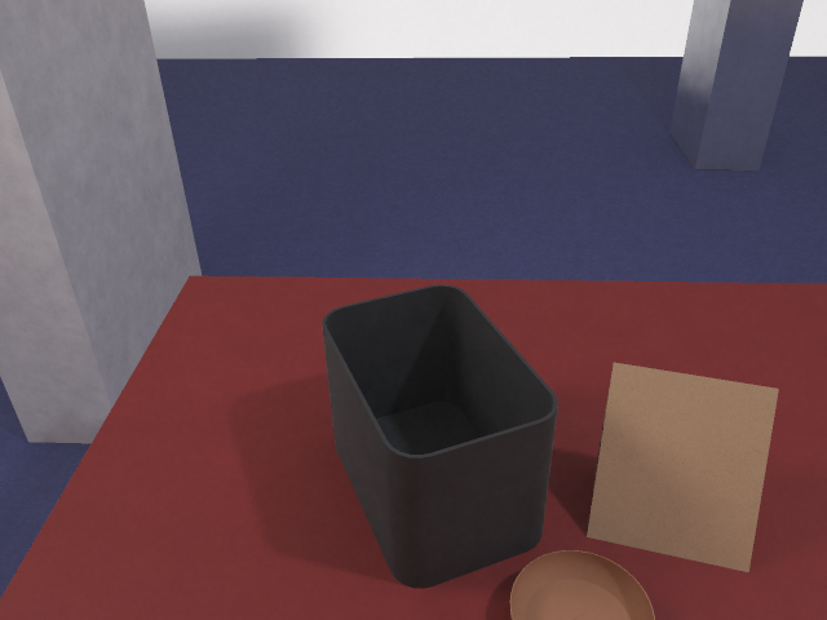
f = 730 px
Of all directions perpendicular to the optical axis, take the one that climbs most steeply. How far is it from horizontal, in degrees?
Approximately 56 deg.
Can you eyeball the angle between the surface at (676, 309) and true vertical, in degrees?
Approximately 90 deg.
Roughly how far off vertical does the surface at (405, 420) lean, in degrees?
Approximately 90 deg.
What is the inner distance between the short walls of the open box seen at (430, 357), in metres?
Approximately 0.24 m.
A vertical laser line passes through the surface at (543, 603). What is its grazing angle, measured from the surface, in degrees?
Approximately 90 deg.
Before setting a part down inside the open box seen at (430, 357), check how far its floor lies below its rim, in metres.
Approximately 0.17 m.
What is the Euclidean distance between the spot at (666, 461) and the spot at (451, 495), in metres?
Approximately 0.24 m.
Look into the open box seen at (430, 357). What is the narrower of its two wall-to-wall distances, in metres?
Approximately 0.16 m.
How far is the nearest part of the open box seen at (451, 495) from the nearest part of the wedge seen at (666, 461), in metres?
Approximately 0.04 m.
